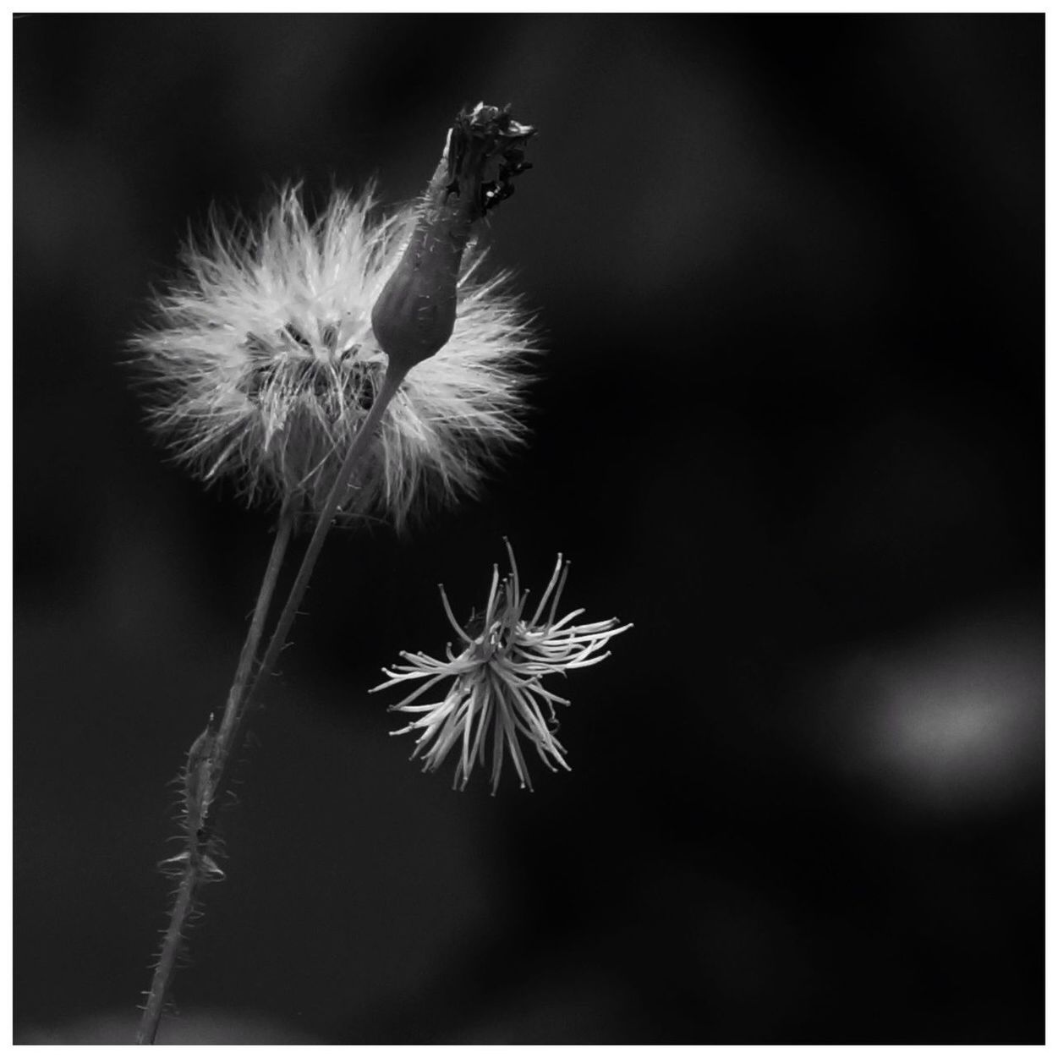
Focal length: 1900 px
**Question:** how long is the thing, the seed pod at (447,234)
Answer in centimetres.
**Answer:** Measured end to end, the seed pod at (447,234) is approximately 1.5 centimetres.

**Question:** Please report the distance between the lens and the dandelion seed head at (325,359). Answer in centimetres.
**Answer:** In camera coordinates, the dandelion seed head at (325,359) has a depth of 11.3 centimetres.

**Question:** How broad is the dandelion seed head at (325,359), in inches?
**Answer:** The span of the dandelion seed head at (325,359) from edge to edge is 0.9 inches.

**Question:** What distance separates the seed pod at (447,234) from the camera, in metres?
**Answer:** From the viewpoint of this photo, the seed pod at (447,234) is 0.101 metres away.

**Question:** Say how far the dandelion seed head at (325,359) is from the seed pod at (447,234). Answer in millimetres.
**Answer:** Measured point to point, the dandelion seed head at (325,359) and the seed pod at (447,234) are 15 millimetres apart.

